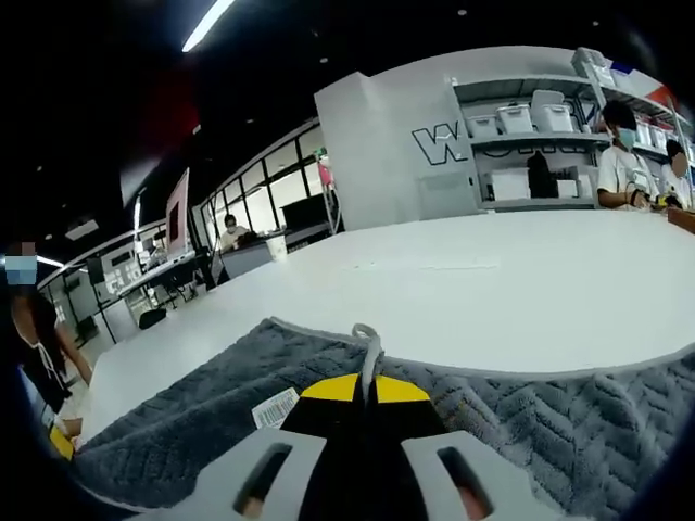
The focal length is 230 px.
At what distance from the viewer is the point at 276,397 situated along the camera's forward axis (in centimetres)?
13.9

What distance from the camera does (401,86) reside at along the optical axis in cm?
202.9

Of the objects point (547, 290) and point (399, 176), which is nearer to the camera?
point (547, 290)

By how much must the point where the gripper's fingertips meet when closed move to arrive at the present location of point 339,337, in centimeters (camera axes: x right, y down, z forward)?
(-3.0, 0.5, 7.8)

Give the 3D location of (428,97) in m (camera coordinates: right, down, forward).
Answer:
(0.780, -1.981, 1.959)

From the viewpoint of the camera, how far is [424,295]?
27.3cm

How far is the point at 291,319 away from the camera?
0.293 m

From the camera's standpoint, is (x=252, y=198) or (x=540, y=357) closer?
(x=540, y=357)

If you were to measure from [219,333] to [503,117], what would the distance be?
2160mm

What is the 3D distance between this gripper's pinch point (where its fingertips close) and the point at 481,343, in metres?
0.094

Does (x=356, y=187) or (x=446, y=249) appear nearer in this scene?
(x=446, y=249)

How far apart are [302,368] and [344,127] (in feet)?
9.236

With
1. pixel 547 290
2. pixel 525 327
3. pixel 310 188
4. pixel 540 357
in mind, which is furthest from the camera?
pixel 310 188

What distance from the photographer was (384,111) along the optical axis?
2.222 metres

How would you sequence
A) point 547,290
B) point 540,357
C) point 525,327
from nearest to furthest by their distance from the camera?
point 540,357
point 525,327
point 547,290

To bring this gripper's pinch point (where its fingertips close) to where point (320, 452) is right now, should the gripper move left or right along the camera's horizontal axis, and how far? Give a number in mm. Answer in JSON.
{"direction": "left", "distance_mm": 22}

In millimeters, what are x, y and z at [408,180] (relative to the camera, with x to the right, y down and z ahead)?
(540, -996, 2335)

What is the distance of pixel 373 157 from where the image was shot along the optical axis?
2343mm

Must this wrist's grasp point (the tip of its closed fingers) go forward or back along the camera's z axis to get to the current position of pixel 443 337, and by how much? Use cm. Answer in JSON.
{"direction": "forward", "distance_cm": 5.8}

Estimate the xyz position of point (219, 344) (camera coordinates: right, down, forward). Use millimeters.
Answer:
(-189, 99, 258)

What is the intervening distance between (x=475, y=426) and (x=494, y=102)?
273.9 cm

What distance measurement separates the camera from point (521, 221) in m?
0.546

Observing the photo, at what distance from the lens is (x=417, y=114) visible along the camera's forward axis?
82.95 inches

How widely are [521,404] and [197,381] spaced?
266mm

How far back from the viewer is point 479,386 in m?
0.118

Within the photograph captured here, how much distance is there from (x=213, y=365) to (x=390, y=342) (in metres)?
0.184

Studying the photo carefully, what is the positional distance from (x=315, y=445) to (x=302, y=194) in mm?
4102
